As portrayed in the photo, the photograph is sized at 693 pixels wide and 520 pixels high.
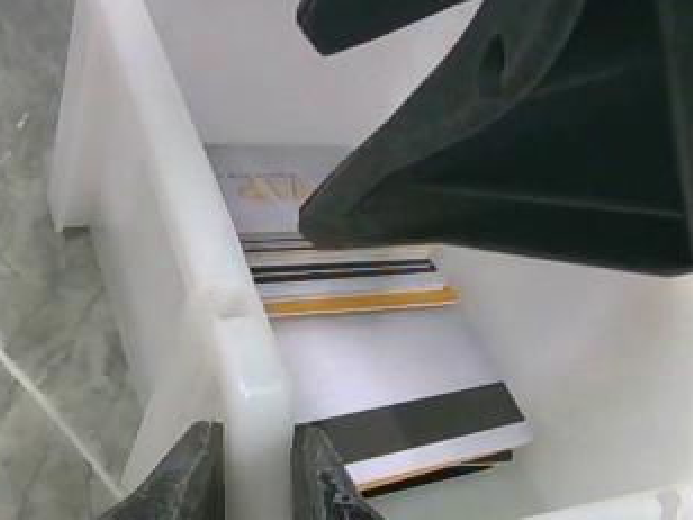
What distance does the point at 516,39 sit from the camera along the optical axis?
11.9cm

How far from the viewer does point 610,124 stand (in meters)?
0.146

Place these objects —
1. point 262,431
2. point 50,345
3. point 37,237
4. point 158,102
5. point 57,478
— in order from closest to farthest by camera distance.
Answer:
1. point 262,431
2. point 158,102
3. point 57,478
4. point 50,345
5. point 37,237

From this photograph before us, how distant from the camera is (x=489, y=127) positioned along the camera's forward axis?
0.149 meters

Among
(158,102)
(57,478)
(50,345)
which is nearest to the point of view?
(158,102)

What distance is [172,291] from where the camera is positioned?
0.590 feet

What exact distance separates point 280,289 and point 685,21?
14.0 centimetres

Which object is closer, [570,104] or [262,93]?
[570,104]

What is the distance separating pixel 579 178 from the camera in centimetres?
15.4

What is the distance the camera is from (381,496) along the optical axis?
8.57 inches

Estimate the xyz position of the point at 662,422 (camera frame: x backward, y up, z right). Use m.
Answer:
(-0.201, -0.037, 0.072)

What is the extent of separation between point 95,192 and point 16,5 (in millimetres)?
106

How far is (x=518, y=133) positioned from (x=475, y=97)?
21 mm

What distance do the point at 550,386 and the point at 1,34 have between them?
0.203m

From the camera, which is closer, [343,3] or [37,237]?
[343,3]

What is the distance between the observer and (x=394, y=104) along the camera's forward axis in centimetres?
28.6

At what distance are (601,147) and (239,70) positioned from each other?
5.29 inches

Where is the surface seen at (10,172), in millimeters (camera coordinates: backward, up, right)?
(-249, 25, -96)

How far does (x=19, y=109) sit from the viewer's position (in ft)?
0.876

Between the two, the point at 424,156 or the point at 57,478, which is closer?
the point at 424,156

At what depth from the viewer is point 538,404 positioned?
0.759 feet

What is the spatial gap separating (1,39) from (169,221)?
0.165 metres

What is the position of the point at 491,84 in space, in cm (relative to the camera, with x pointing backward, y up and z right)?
(-13.0, 2.5, 2.1)
